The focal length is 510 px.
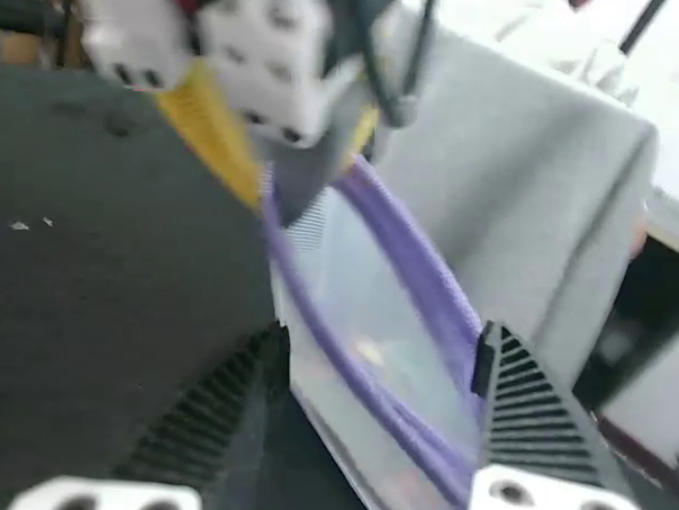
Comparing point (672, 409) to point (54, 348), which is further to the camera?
point (672, 409)

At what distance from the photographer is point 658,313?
1380 mm

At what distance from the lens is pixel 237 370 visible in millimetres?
107

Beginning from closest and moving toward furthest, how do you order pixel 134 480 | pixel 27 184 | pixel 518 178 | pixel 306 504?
pixel 134 480, pixel 306 504, pixel 27 184, pixel 518 178

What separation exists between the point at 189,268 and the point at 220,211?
0.277 feet

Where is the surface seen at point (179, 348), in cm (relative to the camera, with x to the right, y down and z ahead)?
(-10.0, 5.8, 31.8)

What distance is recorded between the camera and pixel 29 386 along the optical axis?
26.5cm

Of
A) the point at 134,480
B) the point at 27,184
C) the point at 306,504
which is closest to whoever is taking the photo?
the point at 134,480

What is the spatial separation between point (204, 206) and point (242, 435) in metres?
0.366

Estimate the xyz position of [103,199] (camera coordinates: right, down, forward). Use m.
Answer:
(-0.185, -0.043, 0.399)

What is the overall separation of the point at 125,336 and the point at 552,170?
0.469m

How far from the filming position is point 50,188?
0.387 meters

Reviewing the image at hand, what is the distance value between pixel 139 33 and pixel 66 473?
214mm

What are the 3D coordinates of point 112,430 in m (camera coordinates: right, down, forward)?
(-0.116, 0.090, 0.263)

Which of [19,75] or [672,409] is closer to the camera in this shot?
[19,75]

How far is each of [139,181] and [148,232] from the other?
69 millimetres

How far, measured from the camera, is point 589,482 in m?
0.080

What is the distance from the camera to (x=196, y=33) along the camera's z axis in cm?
11.2

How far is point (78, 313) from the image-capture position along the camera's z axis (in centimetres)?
31.0

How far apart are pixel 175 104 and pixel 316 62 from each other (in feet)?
0.157

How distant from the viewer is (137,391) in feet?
0.935

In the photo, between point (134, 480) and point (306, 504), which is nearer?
point (134, 480)

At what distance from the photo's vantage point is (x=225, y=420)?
0.094m
